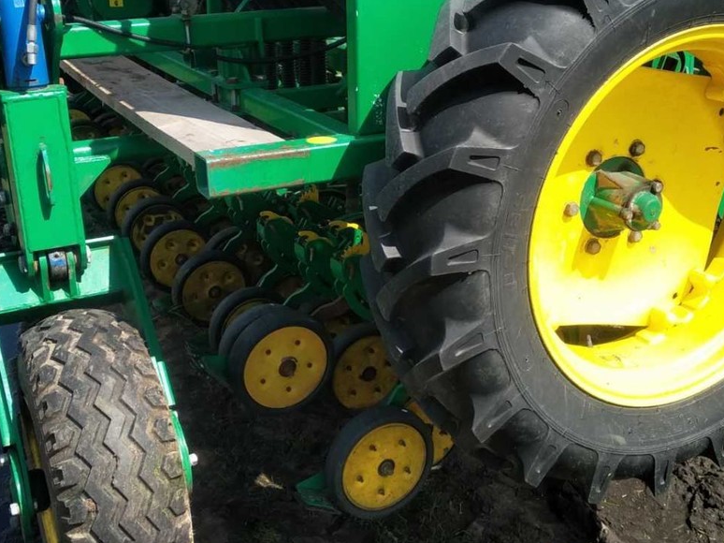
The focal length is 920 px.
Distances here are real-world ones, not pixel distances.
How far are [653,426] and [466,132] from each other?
97 cm

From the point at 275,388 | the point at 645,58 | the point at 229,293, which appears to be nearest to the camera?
the point at 645,58

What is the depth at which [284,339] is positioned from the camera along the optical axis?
10.4ft

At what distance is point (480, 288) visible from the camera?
1971 millimetres

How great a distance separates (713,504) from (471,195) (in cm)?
168

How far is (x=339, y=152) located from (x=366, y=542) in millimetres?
1253

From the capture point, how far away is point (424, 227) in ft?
6.45

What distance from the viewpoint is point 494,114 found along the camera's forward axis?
6.20 ft

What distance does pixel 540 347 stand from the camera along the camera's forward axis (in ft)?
7.02

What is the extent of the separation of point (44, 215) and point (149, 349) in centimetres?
50

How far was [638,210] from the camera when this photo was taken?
92.7 inches

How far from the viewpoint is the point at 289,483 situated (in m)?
3.18

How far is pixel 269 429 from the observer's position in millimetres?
3458

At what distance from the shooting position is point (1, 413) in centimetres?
260

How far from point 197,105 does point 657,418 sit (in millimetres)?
1833

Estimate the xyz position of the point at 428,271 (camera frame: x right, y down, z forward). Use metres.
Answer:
(0.14, 0.00, 1.93)

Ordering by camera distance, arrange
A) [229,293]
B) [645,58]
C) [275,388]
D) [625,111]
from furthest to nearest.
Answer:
[229,293]
[275,388]
[625,111]
[645,58]

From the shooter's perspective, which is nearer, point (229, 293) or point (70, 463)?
point (70, 463)

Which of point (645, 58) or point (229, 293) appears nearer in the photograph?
point (645, 58)

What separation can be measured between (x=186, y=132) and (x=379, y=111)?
0.62 meters

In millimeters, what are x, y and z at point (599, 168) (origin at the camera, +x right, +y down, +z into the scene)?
(646, -282, 2512)

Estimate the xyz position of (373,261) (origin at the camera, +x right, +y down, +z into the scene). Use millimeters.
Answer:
(26, -22, 2049)

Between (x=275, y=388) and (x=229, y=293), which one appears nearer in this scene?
(x=275, y=388)
